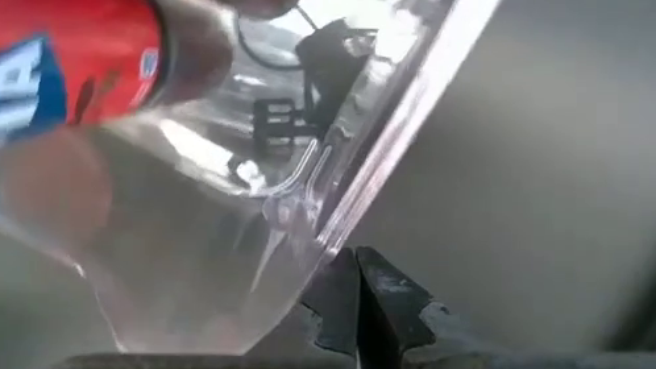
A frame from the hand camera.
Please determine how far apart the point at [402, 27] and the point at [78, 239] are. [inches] Around 7.4 in.
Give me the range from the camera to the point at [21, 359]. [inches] The depth is 9.4 in.
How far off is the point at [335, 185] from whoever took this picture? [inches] Roughly 7.7 in from the viewpoint.
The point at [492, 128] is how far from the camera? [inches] Depth: 7.4 in.
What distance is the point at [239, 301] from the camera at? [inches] Approximately 8.6 in.
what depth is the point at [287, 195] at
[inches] The camera is 7.9 in from the point at [287, 195].
